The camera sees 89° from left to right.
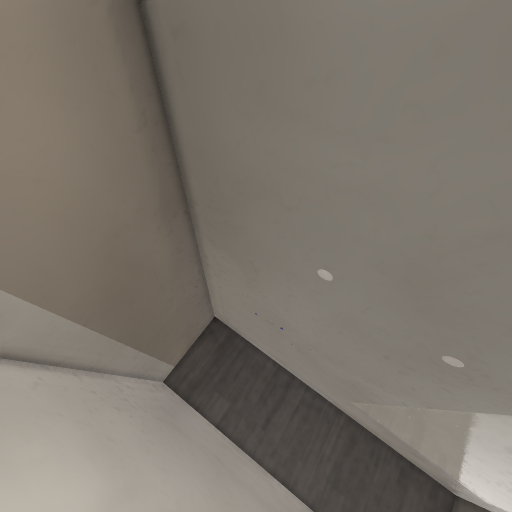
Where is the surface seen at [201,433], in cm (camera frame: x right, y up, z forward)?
(-26.5, -86.3, 125.1)

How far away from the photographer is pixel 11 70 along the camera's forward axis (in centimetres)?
32.0

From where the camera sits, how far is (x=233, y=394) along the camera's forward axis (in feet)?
5.87

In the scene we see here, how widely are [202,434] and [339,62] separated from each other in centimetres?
148.8

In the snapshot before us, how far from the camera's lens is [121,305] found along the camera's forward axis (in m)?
0.82

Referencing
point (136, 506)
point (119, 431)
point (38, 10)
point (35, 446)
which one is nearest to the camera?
point (38, 10)

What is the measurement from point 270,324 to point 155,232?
0.75 m

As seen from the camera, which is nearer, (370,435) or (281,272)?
(281,272)

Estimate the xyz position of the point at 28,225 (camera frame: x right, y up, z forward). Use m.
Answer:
(-0.389, 0.052, 0.440)

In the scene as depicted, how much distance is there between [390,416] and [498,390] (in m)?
0.79

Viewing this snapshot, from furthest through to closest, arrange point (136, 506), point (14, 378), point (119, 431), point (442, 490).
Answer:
point (442, 490), point (119, 431), point (14, 378), point (136, 506)

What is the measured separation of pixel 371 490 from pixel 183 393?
133.2 centimetres

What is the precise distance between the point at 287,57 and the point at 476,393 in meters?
0.84

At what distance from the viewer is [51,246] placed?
1.636 feet

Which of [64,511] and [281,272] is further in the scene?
[281,272]

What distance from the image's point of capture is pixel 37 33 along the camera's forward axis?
0.32 meters

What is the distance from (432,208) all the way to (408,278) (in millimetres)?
173

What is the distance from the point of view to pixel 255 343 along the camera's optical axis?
6.112ft

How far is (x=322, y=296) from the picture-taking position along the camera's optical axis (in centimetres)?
74.4

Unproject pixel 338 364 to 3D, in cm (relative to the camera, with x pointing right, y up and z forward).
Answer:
(35.5, -46.6, 110.6)

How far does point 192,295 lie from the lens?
1.33 meters

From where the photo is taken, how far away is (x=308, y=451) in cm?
167.0

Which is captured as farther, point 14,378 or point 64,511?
point 14,378
